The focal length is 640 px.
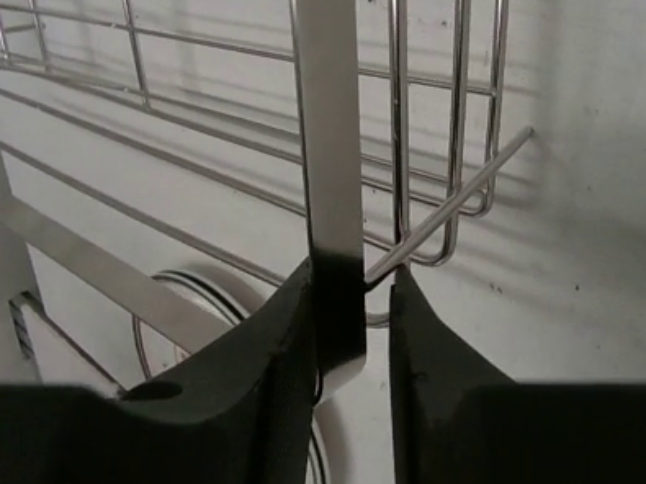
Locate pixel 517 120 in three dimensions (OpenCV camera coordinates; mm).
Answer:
(63, -39, 200)

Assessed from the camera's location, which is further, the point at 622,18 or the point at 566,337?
the point at 566,337

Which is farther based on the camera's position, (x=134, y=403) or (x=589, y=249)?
(x=589, y=249)

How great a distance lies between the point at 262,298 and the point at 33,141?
0.277m

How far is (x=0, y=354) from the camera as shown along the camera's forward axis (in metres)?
0.781

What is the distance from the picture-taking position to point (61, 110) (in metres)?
0.460

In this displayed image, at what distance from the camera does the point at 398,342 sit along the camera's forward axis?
0.348 ft

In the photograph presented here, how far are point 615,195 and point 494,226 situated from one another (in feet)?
0.157

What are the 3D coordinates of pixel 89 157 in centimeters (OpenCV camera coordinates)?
(-16.1, -5.9, 45.7)

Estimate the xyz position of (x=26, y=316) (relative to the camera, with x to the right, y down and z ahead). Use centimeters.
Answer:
(-31.7, 7.9, 72.6)

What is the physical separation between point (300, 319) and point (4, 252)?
27.68 inches

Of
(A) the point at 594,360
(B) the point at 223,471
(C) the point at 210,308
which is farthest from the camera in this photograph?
(C) the point at 210,308

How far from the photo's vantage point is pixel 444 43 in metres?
0.207

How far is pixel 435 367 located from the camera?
0.286ft

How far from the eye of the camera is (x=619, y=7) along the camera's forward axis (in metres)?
0.163

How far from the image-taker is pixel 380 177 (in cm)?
25.9

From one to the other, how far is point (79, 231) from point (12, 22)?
16.4cm

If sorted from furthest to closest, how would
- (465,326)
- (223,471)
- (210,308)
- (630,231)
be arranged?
(210,308)
(465,326)
(630,231)
(223,471)

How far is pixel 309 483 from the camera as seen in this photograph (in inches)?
14.82

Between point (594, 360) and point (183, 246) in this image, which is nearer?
point (594, 360)

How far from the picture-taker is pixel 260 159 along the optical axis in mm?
311

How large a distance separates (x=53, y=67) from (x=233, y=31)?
0.668ft

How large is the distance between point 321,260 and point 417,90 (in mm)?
120
